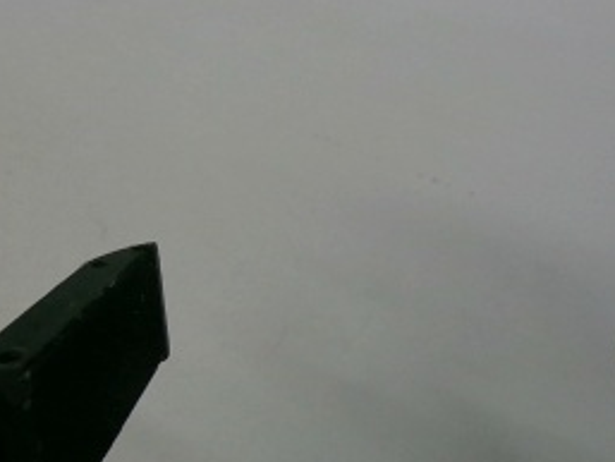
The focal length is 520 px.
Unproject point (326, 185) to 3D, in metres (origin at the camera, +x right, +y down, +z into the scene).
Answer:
(0.007, -0.017, 0.189)

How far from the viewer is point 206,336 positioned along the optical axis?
0.151 meters

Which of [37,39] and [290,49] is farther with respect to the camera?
[37,39]

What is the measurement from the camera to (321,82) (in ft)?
0.768

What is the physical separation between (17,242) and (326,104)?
128 mm

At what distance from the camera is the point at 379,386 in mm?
135

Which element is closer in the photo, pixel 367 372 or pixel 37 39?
pixel 367 372

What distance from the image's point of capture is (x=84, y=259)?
174 millimetres

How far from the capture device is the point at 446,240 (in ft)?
0.545

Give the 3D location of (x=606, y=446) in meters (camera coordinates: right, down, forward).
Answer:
(0.072, 0.052, 0.119)

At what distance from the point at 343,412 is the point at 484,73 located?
16.9cm

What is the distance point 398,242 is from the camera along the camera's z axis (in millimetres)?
168

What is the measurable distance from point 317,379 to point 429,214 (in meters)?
0.070

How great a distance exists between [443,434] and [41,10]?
31.1cm

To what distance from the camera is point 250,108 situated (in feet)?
0.738

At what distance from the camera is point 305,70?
0.242 metres

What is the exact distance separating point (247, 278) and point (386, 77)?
0.122 metres

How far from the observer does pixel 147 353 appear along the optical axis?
0.294ft

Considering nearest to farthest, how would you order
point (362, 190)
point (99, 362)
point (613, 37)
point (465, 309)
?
point (99, 362) → point (465, 309) → point (362, 190) → point (613, 37)

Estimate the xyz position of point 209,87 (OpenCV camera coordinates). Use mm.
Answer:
(-44, -65, 238)

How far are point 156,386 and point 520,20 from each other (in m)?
0.244

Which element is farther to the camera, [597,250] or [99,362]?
[597,250]

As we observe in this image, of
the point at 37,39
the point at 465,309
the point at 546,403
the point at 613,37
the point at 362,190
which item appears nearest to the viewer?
the point at 546,403
